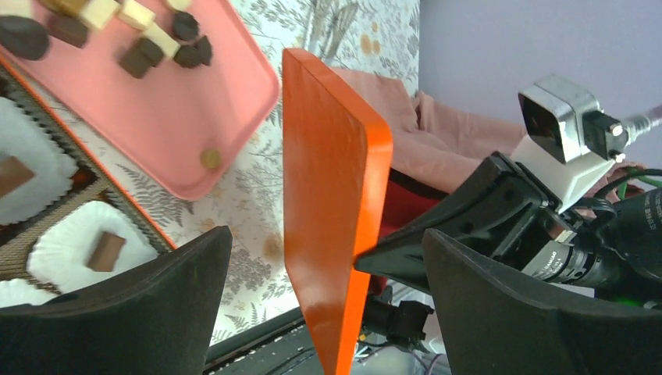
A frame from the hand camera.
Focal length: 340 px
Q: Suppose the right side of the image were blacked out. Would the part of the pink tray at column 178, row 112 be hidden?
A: no
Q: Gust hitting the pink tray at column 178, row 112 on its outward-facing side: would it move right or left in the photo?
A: right
